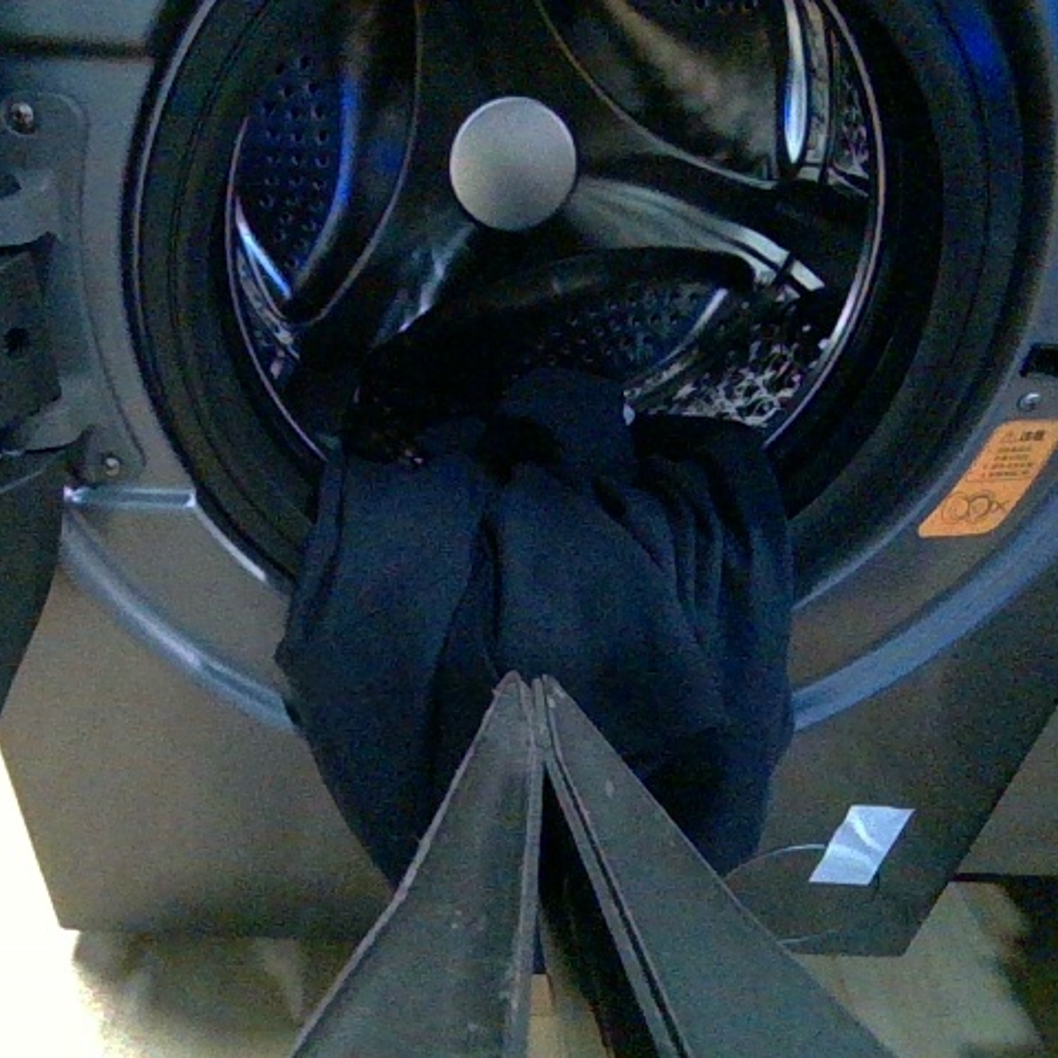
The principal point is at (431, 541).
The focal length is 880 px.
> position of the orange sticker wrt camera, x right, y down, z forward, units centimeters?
(26.6, -4.1, 39.6)
